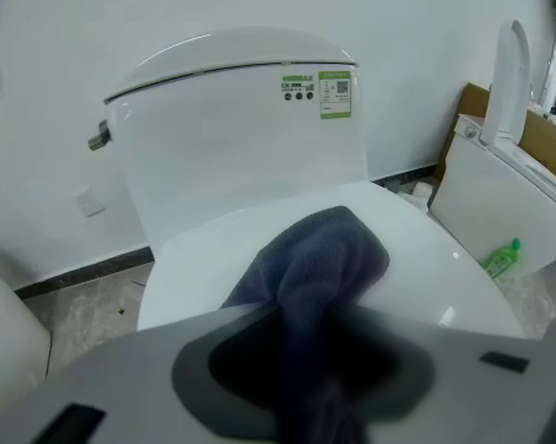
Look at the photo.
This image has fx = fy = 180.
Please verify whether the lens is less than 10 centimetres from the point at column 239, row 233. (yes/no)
No.

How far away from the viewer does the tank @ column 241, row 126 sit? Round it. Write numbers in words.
Twenty-three centimetres.

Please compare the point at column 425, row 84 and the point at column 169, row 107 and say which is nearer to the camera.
The point at column 169, row 107.

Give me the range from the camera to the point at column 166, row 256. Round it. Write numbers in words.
Eighteen centimetres.

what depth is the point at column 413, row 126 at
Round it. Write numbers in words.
Sixty-seven centimetres.

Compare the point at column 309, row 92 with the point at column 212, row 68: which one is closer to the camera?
The point at column 212, row 68.

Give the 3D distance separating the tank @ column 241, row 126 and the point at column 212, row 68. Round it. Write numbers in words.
Eight centimetres.

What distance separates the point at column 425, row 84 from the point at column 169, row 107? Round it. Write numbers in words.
Ninety-five centimetres.

